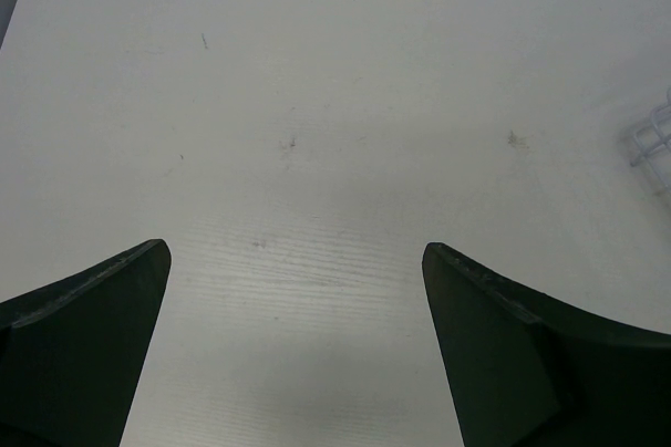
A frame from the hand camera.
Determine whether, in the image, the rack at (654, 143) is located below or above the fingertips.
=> The rack at (654, 143) appears above the fingertips in the image.
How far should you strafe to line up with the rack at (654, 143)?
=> Looks like 29.6 cm to the right.
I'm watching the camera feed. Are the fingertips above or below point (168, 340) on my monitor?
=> The fingertips appear above point (168, 340) in the image.
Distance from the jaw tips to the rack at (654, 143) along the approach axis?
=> 18.8 cm along the approach axis.
